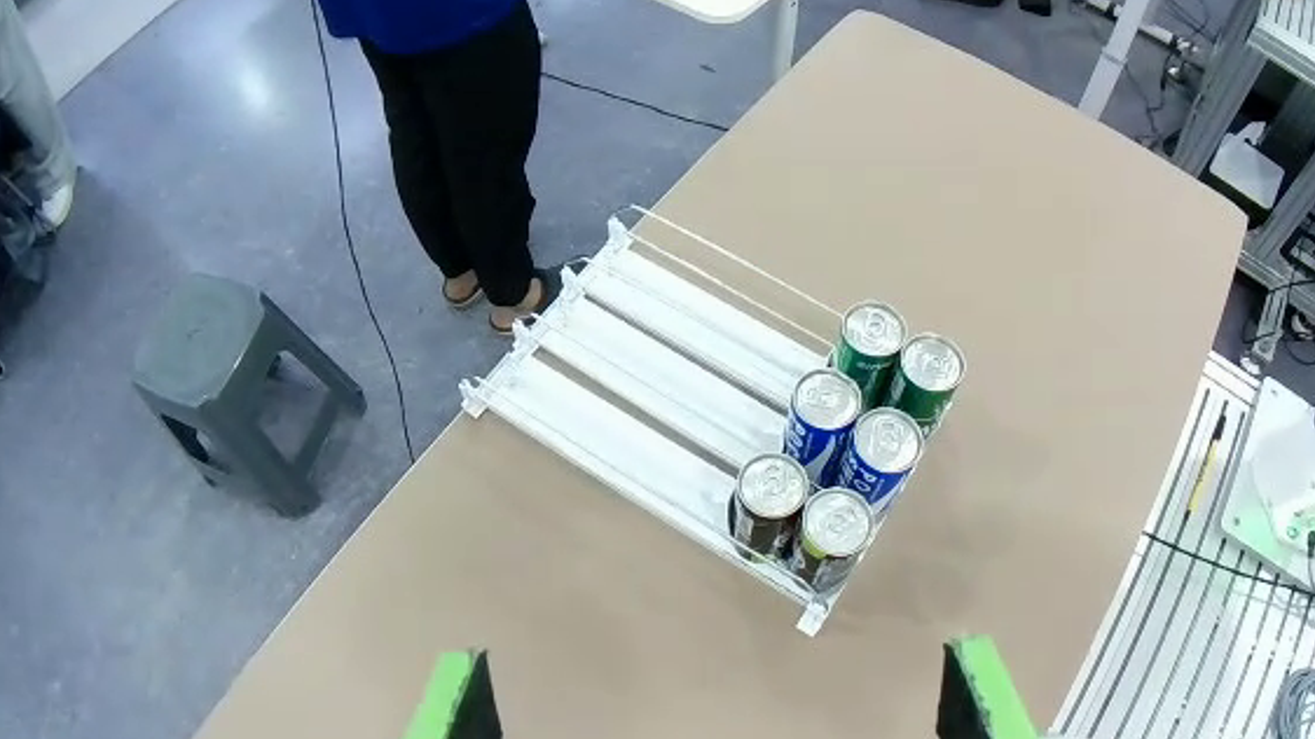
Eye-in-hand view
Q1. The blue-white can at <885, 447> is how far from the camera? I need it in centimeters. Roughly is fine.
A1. Approximately 60 cm

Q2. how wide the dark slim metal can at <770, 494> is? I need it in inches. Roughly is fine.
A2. Approximately 2 in

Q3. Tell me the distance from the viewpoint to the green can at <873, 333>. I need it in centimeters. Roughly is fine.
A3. Approximately 65 cm

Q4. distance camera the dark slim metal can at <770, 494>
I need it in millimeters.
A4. Approximately 603 mm

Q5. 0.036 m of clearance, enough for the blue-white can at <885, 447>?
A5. No

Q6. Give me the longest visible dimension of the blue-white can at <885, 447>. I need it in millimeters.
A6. Approximately 67 mm

